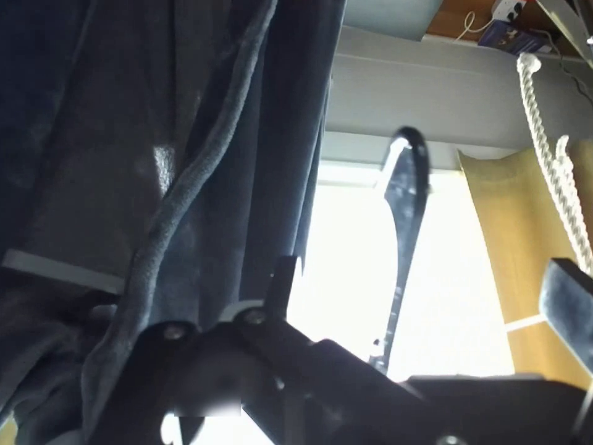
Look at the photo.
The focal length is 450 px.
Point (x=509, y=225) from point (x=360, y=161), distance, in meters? Approx. 0.475 meters.
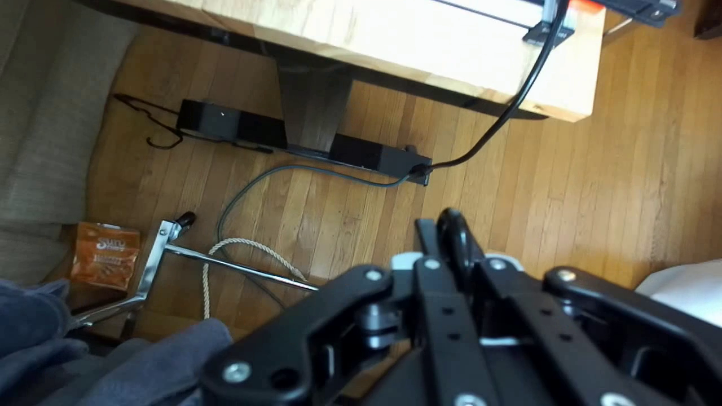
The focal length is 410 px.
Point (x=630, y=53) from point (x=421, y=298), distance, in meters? Approx. 1.538 meters.
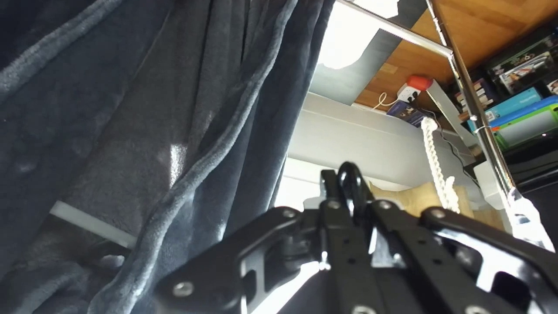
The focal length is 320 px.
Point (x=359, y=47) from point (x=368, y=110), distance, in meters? Approx. 0.902 meters.
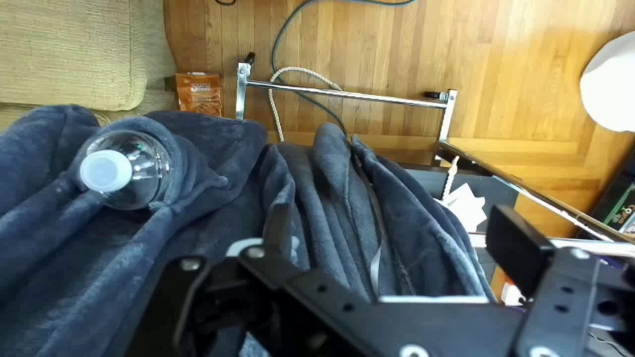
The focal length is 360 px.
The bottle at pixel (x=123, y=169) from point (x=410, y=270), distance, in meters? Approx. 0.278 meters.
